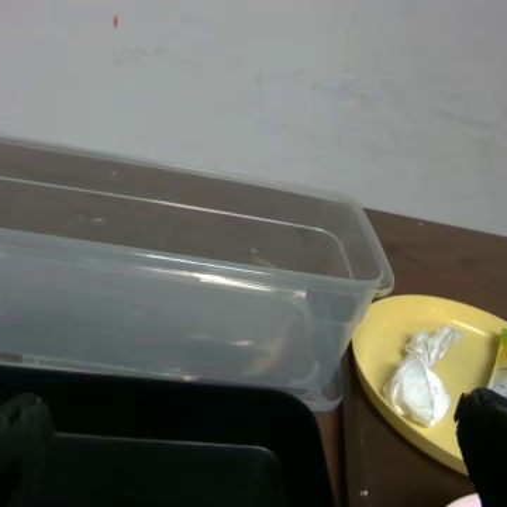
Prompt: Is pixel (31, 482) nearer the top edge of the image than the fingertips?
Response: no

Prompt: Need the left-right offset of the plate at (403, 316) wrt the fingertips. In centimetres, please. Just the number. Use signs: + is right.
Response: 13.2

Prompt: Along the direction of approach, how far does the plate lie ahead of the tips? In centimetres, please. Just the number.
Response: 26.2

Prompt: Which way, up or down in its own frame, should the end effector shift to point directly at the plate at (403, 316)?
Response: down

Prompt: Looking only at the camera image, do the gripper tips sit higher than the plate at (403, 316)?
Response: no

